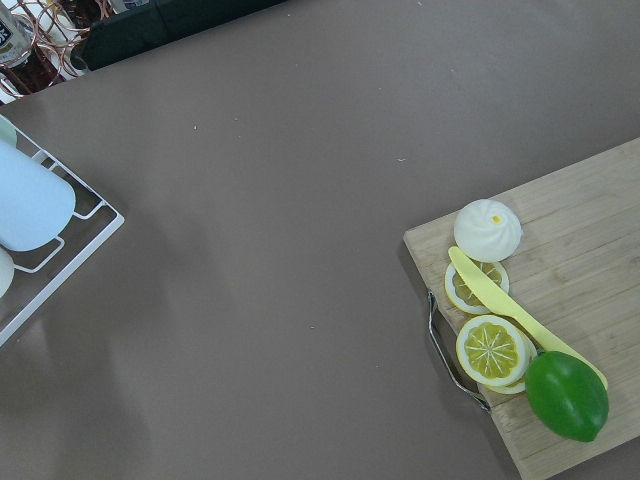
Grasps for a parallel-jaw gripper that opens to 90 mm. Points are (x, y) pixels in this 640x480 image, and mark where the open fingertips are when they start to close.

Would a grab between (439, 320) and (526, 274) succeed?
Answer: No

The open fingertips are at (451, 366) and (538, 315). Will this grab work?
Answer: Yes

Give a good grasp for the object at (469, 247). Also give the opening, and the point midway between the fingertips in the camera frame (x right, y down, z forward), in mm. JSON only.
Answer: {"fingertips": [[443, 352], [535, 309]], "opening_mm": 90, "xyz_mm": [147, 77, 403]}

